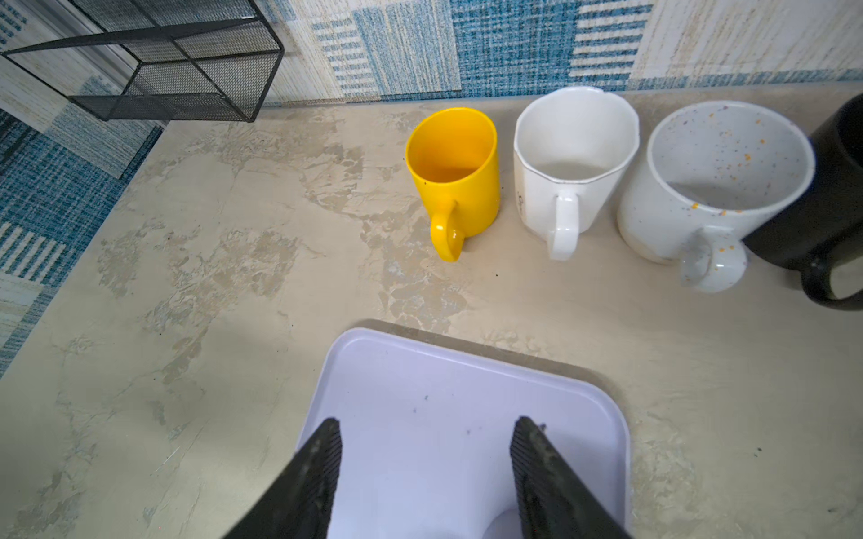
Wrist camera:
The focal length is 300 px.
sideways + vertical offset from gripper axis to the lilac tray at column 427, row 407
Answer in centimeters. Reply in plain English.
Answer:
The in-plane displacement from the gripper axis to the lilac tray at column 427, row 407 amounts to 0.3 cm right and 14.6 cm down.
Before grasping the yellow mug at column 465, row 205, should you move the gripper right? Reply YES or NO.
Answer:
YES
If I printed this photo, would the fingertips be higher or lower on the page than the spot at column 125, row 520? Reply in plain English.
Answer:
The fingertips are higher in the photo.
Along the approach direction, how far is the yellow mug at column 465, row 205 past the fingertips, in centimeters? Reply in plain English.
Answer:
Only counting the approach direction, the yellow mug at column 465, row 205 is forward of the fingertip plane by 20.2 cm.
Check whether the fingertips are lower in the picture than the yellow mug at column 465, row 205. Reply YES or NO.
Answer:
YES.
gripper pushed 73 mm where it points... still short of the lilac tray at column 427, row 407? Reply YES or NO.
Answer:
YES
